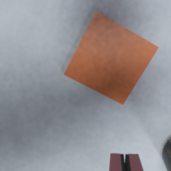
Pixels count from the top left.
**In this picture, how far from the camera is pixel column 79, row 1?**
238 mm

**What depth does the camera see pixel column 95, row 46 at?**
247 mm

**In this picture, how far from the camera is pixel column 151, row 156?**
293 mm

**Tell me the distance between pixel column 32, row 157 and pixel column 122, row 133.**
130 mm

**How far away from the viewer does the tile at pixel column 110, row 58 sit?**
250 mm

**Give me the range from the camera to pixel column 122, row 133.**
285 mm

**Next, the distance between pixel column 151, row 156 and the tile at pixel column 110, row 58.**
151 mm

**Depth of pixel column 14, row 9 from the viewer?**
247 mm

